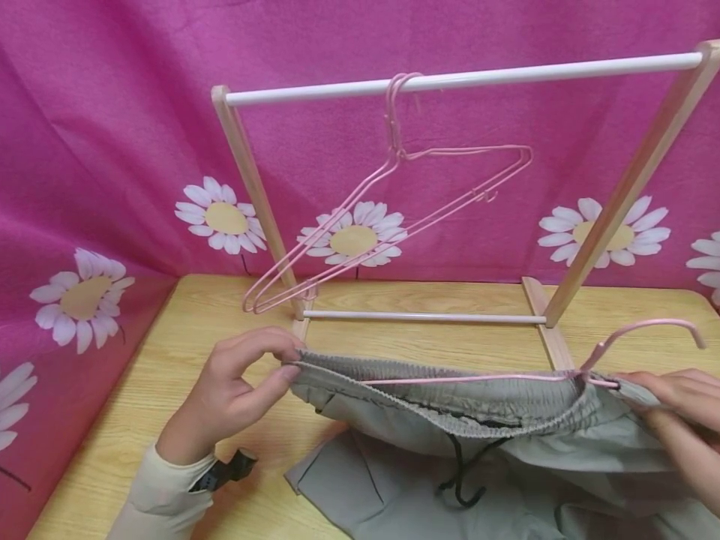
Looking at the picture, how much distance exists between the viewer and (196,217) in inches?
24.81

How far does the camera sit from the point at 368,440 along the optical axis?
0.52 metres

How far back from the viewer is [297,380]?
0.36 metres

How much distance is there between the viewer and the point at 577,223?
0.64 m

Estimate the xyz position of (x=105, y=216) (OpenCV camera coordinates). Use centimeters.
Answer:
(-37.2, -8.7, 51.2)

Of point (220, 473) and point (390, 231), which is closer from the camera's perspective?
point (220, 473)

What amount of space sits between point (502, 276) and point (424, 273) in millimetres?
146

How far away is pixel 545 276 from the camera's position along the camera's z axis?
29.36 inches

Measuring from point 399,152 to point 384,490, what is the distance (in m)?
0.46

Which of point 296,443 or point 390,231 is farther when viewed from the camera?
point 390,231

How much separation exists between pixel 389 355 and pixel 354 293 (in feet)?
0.52

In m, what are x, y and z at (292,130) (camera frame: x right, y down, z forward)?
(-0.088, -0.201, 0.481)

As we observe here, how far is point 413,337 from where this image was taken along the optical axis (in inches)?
26.51

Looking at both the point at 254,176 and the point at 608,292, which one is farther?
the point at 608,292

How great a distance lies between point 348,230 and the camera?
2.034ft

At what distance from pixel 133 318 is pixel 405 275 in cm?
50.5

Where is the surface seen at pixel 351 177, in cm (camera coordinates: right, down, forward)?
(-1.3, -14.7, 53.9)

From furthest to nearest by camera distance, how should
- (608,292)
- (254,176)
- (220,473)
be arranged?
(608,292) > (254,176) > (220,473)

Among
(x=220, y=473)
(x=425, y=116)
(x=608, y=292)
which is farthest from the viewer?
(x=608, y=292)

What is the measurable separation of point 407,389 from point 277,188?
0.34m

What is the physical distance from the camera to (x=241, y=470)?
38.8cm

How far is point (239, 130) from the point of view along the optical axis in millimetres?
398

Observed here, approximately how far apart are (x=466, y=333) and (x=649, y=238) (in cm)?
31.4
